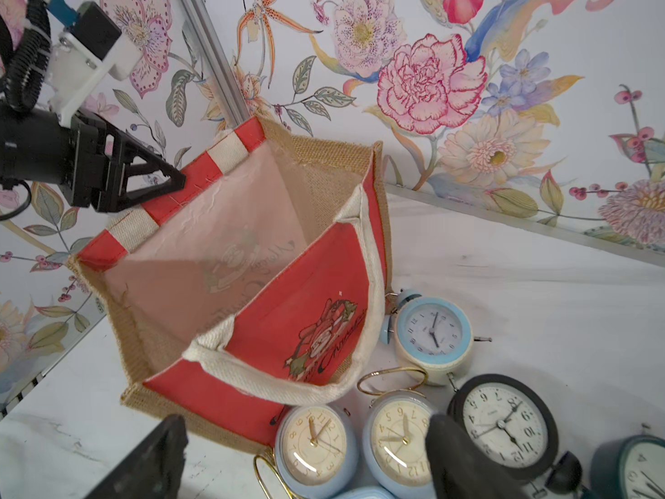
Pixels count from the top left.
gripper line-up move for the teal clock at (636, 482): 251 mm to the right and 156 mm down
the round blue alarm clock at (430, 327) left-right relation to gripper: right
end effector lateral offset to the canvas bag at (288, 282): 13 mm to the left
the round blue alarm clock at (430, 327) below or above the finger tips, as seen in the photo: above
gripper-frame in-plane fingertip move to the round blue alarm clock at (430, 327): 139 mm to the right and 127 mm down
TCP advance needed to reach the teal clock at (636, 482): 76 mm
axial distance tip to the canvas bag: 121 mm
